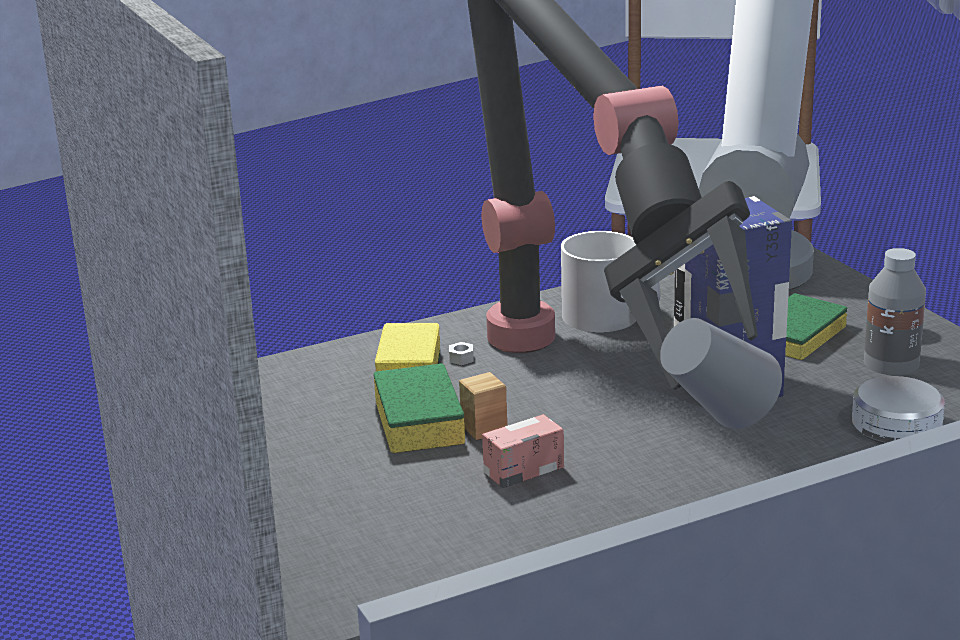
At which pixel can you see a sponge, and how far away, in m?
(419, 408), 1.547 m

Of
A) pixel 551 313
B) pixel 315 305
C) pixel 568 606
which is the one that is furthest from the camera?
pixel 315 305

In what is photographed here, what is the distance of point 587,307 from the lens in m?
1.75

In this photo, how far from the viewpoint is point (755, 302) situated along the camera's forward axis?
155.5 centimetres

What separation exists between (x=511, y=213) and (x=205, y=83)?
0.66 metres

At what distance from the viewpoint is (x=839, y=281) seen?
1863 mm

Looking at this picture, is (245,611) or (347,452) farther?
(347,452)

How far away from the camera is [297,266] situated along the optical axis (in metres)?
4.21

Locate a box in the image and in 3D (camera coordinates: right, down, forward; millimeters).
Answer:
(523, 450), at (40, 120, 1469)

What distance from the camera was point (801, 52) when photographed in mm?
1752

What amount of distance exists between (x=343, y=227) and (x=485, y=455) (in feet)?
9.87

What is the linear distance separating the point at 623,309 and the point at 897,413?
0.36 meters

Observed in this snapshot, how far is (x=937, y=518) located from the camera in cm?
114.6

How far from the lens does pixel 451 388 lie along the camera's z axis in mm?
1582

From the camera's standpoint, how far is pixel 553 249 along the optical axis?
4251 millimetres

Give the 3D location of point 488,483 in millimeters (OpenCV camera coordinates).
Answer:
(8, 151, 1482)

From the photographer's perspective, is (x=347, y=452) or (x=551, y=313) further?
(x=551, y=313)

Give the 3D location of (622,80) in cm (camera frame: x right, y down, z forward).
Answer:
(13.5, -22.7, 151.5)

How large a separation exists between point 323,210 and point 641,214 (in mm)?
3236
